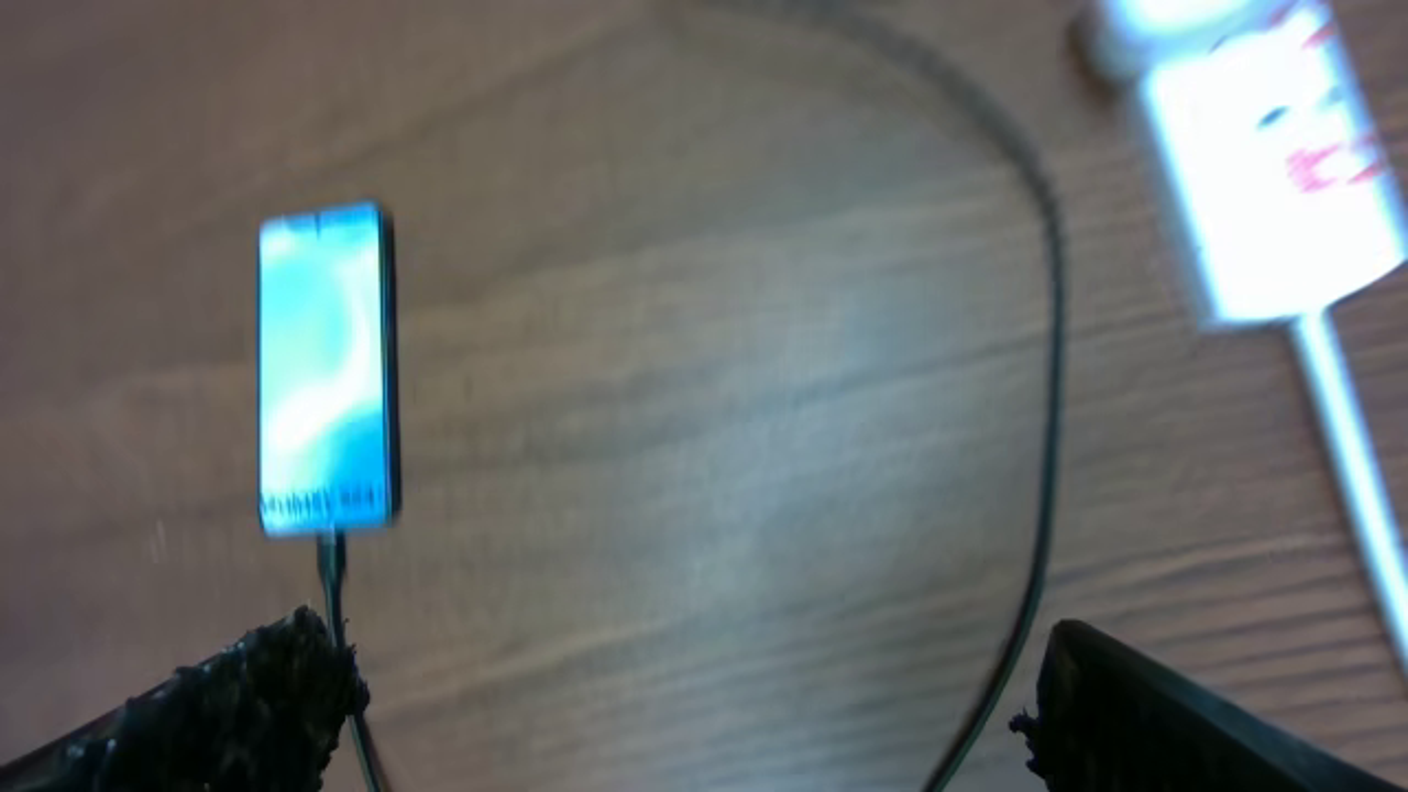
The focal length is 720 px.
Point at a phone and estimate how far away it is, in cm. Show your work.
Location: (331, 476)
Endpoints: (323, 210), (329, 531)
Size in pixels = √((329 − 323)² + (531 − 210)²) = 321 px
Physical size ≈ 16.2 cm
Depth = focal length × physical size / size in pixels = 720 × 16.2 / 321 = 36.3 cm
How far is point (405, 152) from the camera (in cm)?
36.7
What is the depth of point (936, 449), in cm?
29.5
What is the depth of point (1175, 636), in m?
0.27
